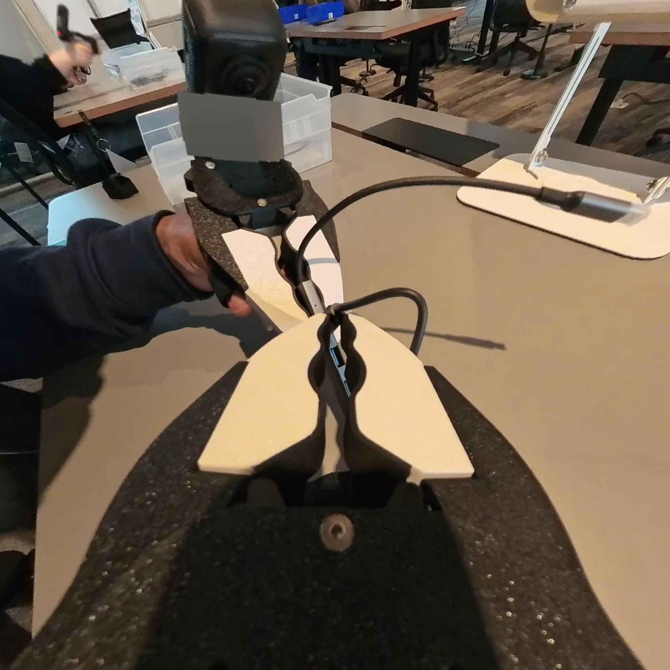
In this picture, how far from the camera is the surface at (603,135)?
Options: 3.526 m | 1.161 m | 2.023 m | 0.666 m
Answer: 2.023 m
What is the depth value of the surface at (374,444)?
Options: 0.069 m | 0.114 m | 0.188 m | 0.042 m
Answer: 0.069 m
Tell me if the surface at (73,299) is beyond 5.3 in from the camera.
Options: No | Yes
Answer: Yes
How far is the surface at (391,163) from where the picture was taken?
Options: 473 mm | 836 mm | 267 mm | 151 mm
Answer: 473 mm
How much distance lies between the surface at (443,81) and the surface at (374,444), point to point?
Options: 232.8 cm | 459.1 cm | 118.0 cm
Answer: 459.1 cm
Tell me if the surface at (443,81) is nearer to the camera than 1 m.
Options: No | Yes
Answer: No
